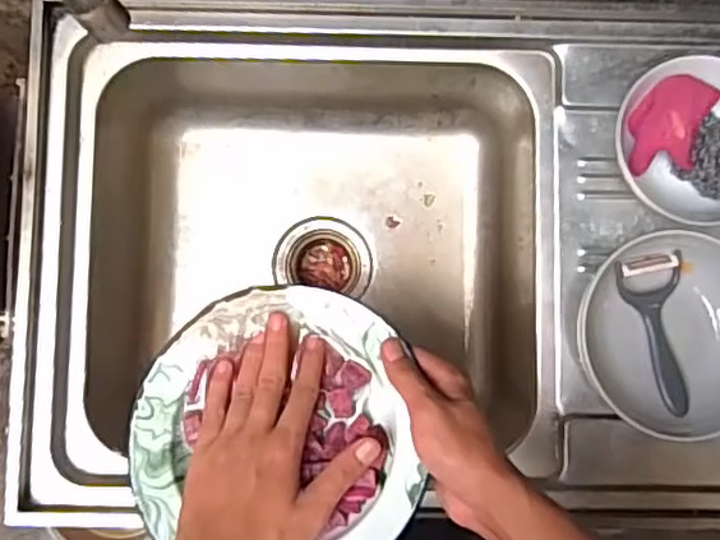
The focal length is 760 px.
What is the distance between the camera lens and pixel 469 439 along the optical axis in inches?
19.60

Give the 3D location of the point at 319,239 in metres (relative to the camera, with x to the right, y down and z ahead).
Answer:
(-0.048, -0.037, 0.912)

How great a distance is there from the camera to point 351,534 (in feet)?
1.71

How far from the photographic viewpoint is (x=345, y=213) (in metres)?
0.89

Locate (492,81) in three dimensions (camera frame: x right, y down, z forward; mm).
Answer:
(132, -189, 751)

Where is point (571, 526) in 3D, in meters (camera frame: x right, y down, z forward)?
(0.129, 0.156, 0.465)

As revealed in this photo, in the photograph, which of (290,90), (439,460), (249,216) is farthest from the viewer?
(249,216)

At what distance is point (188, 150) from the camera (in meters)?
0.87

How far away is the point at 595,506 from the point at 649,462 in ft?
0.22

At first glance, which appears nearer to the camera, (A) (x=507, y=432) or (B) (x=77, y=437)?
(B) (x=77, y=437)

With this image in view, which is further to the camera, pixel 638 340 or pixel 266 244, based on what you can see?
pixel 266 244

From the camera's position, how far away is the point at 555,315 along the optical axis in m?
0.70

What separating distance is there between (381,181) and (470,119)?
126mm

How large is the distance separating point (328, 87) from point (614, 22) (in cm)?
28.7

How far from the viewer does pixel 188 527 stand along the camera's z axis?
50.1 centimetres

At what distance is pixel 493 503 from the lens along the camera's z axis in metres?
0.48

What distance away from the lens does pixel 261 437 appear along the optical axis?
20.91 inches

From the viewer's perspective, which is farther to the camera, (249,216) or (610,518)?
(249,216)

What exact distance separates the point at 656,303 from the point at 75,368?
1.750 feet

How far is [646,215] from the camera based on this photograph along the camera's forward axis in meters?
0.71

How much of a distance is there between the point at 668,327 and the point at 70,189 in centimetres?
56.1

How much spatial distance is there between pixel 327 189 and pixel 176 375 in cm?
37.8

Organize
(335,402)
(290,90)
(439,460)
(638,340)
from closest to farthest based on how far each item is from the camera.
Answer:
(439,460) → (335,402) → (638,340) → (290,90)
